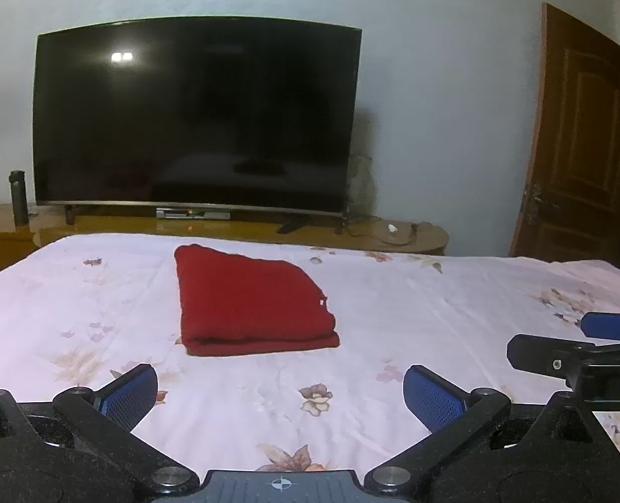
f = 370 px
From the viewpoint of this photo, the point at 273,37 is 107.8 centimetres away.
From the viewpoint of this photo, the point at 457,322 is 64.5 centimetres away.
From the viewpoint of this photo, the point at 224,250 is 77.0 centimetres away.
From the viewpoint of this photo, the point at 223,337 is 48.3 centimetres away.
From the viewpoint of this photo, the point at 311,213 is 130.4 centimetres away.
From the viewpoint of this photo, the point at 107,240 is 74.1 centimetres away.
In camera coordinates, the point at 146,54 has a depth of 101.0 centimetres.
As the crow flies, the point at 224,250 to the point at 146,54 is 76.4 centimetres.
